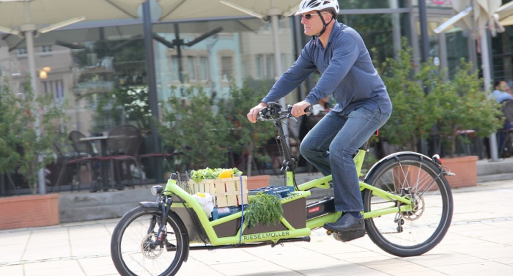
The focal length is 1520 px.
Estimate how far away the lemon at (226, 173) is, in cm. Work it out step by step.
Opposite edges: (218, 176), (233, 174)
True size ≈ 10.1 cm
Size in pixels = √((233 - 218)² + (176 - 174)²) = 15 px
Depth = focal length × true size / size in pixels = 1520 × 10.1 / 15 = 1023.5 cm
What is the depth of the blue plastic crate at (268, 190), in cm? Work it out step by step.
Opposite edges: (248, 191), (294, 191)
True size ≈ 30.6 cm
Size in pixels = 294 - 248 = 46 px
Depth = focal length × true size / size in pixels = 1520 × 30.6 / 46 = 1011.1 cm
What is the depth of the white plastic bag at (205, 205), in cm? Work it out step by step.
Opposite edges: (194, 194), (211, 217)
True size ≈ 17.9 cm
Size in pixels = √((211 - 194)² + (217 - 194)²) = 29 px
Depth = focal length × true size / size in pixels = 1520 × 17.9 / 29 = 938.2 cm
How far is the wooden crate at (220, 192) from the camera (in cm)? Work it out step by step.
Opposite edges: (191, 193), (248, 189)
True size ≈ 36.4 cm
Size in pixels = √((248 - 191)² + (193 - 189)²) = 57 px
Depth = focal length × true size / size in pixels = 1520 × 36.4 / 57 = 970.7 cm
